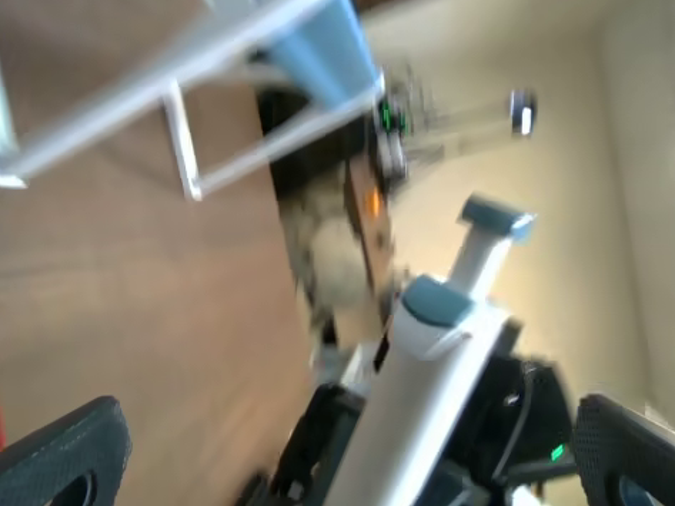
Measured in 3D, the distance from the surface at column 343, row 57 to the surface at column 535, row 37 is 342 cm.
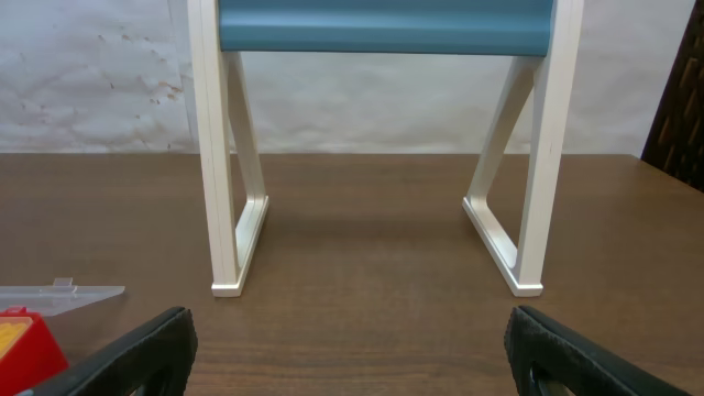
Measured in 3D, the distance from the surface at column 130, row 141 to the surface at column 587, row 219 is 69 cm.
